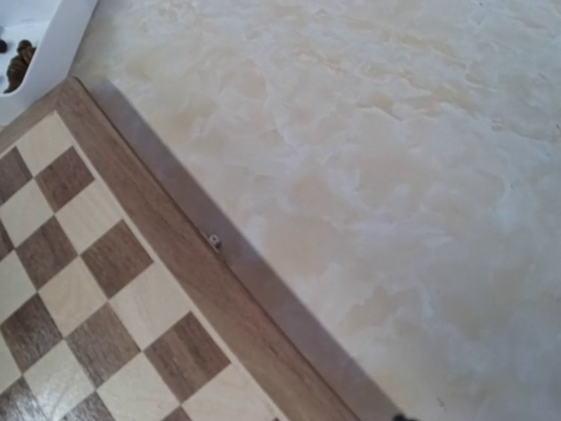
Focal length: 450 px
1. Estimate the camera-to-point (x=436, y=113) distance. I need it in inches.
9.9 in.
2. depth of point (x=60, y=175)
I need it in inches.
9.3 in.
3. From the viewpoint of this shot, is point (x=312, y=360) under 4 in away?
No.
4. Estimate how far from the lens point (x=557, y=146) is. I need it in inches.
9.2 in.
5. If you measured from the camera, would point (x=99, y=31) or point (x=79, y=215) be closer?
Point (x=79, y=215).
